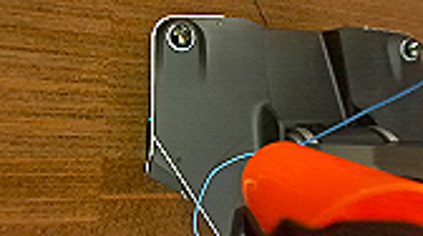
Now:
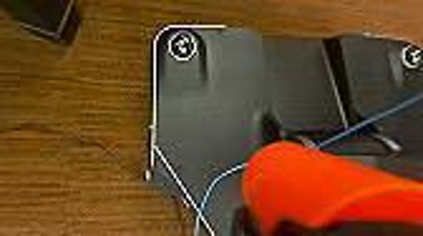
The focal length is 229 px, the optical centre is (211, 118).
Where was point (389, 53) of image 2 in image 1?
[388, 46]
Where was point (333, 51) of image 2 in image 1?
[333, 43]
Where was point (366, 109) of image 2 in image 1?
[364, 100]
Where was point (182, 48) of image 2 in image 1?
[181, 38]
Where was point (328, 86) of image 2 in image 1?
[326, 79]
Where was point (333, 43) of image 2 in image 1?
[333, 36]
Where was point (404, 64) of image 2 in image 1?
[402, 56]
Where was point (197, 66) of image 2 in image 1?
[197, 57]
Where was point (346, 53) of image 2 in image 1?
[345, 46]
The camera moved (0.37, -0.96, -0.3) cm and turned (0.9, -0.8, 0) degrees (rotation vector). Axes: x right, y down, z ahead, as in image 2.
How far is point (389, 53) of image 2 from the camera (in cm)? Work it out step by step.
In image 1: (388, 46)
Lens distortion: small
Without the rotation = (388, 46) rotated by (-0.9, 0.8, 0) degrees = (392, 49)
Parallax in y = 49 − 53 = -4 px, too small to triangulate
Depth ≈ 54.0 cm
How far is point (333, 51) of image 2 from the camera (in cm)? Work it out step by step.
In image 1: (333, 43)
Lens distortion: small
Without the rotation = (333, 43) rotated by (-0.9, 0.8, 0) degrees = (337, 46)
Parallax in y = 46 − 51 = -5 px, too small to triangulate
Depth ≈ 54.2 cm
